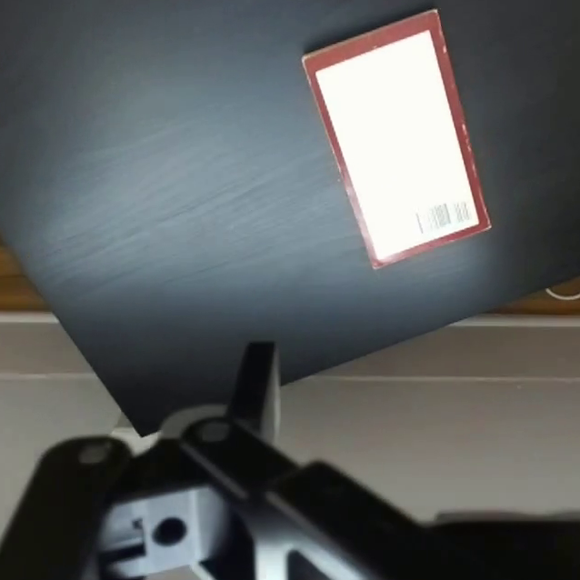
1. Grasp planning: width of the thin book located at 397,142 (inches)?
Approximately 4.3 in
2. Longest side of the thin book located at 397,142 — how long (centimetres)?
Approximately 18.8 cm
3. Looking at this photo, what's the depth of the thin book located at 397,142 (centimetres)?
Approximately 54.9 cm
